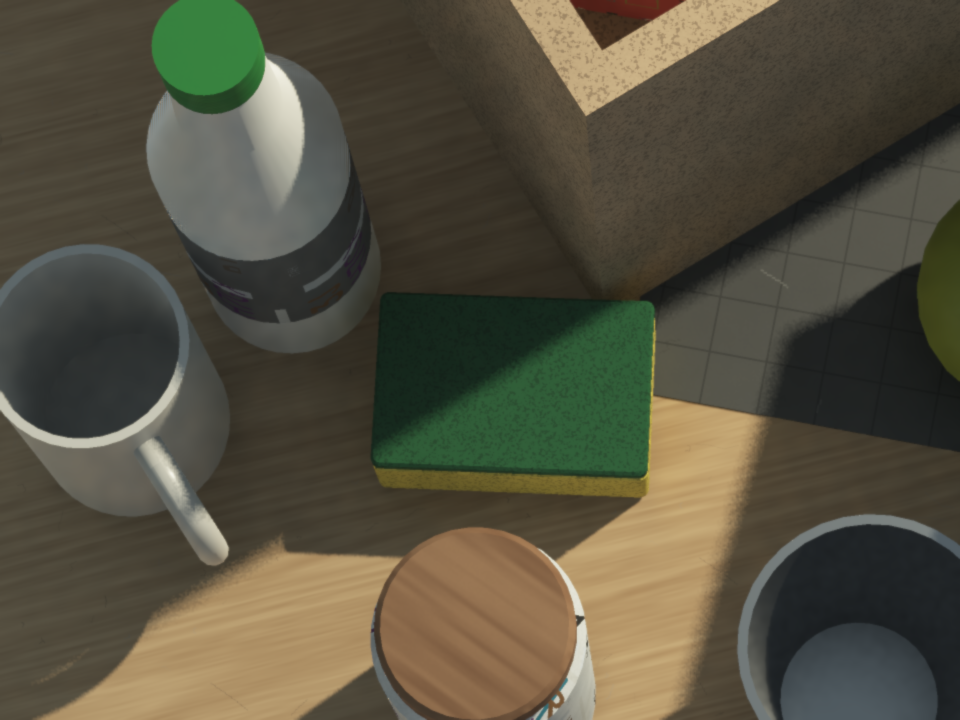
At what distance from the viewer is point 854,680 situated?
3.920ft

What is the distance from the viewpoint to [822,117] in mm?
1162

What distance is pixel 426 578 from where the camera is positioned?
1.080m

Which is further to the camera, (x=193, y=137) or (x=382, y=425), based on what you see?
(x=382, y=425)

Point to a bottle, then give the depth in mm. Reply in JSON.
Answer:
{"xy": [259, 182], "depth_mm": 1081}

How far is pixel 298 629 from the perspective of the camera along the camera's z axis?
3.982ft

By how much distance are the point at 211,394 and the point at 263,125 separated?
151 millimetres

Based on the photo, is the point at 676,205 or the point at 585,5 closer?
the point at 676,205

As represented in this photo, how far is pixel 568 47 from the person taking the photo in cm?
102.6

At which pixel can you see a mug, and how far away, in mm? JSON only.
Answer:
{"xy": [107, 376], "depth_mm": 1234}

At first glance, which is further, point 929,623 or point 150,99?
point 150,99

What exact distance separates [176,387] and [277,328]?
0.271 feet

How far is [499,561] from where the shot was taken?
1080mm

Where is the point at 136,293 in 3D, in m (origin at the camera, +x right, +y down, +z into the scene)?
(-0.111, -0.021, 1.182)

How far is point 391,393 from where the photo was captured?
1.193 meters

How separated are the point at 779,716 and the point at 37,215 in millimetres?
307

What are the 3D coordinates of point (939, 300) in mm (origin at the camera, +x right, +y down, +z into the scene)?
(147, -19, 1172)

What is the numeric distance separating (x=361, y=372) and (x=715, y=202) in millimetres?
139

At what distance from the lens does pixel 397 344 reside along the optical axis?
119.7 cm
